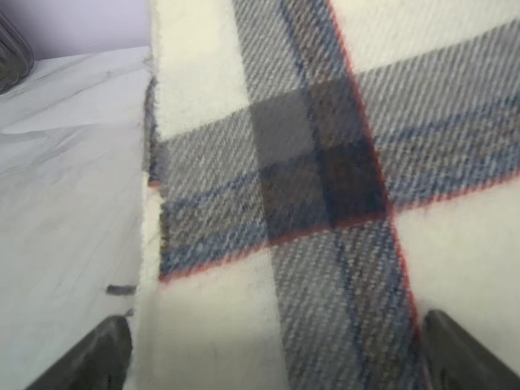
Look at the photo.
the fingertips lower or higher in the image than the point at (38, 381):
higher
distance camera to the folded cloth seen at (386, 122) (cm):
11
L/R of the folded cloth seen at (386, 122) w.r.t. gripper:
right
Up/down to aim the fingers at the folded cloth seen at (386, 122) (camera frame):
up
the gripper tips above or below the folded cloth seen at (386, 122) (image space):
below
